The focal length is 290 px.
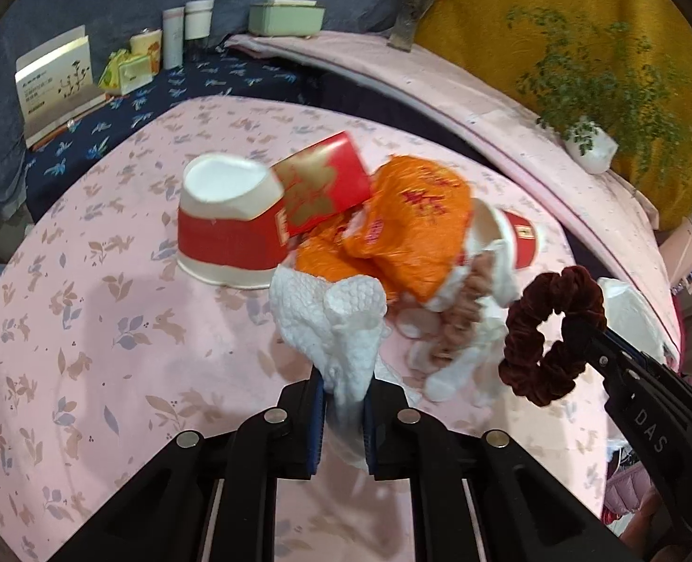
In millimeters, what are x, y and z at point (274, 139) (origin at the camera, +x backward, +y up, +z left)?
(-323, 176, 88)

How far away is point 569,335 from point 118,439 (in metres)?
0.29

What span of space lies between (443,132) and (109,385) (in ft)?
1.88

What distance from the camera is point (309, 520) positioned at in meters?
0.12

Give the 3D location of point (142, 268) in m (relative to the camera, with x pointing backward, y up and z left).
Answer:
(-0.191, 0.010, 0.163)

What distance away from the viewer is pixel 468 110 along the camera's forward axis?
43.2 cm

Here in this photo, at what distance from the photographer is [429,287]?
169mm

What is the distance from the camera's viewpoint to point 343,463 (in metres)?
0.15

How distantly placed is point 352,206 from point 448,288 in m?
0.10

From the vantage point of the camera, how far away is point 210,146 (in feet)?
0.99

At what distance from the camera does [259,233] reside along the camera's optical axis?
159mm

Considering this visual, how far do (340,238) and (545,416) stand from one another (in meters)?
0.23

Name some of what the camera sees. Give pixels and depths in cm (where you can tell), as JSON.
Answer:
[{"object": "crumpled white paper towel", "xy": [342, 317]}, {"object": "pink rabbit-print tabletop", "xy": [106, 331], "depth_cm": 15.6}]

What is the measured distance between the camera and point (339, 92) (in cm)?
65.4

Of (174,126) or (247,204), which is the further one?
(174,126)

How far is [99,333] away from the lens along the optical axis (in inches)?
6.04

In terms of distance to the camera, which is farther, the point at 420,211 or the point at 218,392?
the point at 420,211

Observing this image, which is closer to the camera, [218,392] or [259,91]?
[218,392]
